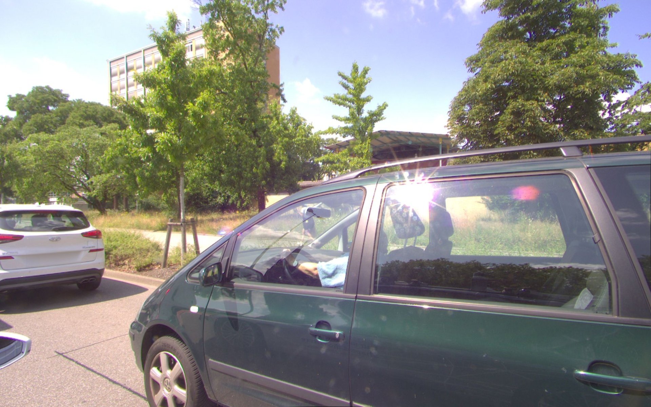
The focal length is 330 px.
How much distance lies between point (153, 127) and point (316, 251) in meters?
5.81

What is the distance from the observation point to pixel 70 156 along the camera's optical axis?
28872 millimetres

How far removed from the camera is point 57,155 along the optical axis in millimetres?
27513

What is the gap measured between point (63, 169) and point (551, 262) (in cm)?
3398

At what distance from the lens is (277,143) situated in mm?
19461

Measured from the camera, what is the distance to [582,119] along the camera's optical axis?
43.3 ft

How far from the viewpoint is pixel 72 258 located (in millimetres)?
5679

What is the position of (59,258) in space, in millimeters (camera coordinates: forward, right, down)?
(5515, -4406, 776)

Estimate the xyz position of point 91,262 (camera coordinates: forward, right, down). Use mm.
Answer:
(5935, -4178, 895)

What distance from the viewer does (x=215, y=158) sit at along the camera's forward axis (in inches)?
761

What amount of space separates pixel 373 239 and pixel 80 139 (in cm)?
3580

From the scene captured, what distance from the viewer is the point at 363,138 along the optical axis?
1683 cm

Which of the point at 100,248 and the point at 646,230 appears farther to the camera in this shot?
the point at 100,248

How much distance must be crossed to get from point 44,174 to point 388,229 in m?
31.9

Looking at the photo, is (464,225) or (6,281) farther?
(6,281)

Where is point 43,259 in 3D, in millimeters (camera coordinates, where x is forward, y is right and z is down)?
(5345, -4539, 767)

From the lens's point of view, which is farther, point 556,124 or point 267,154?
point 267,154

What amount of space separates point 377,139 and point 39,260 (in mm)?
13846

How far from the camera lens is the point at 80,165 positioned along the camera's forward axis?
30898 millimetres

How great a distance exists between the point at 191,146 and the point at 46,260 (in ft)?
11.6

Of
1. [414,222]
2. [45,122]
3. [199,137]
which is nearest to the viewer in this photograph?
[414,222]

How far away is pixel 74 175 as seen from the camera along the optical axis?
29.3m

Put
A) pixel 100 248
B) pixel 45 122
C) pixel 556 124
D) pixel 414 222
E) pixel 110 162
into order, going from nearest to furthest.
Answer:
pixel 414 222, pixel 100 248, pixel 556 124, pixel 110 162, pixel 45 122
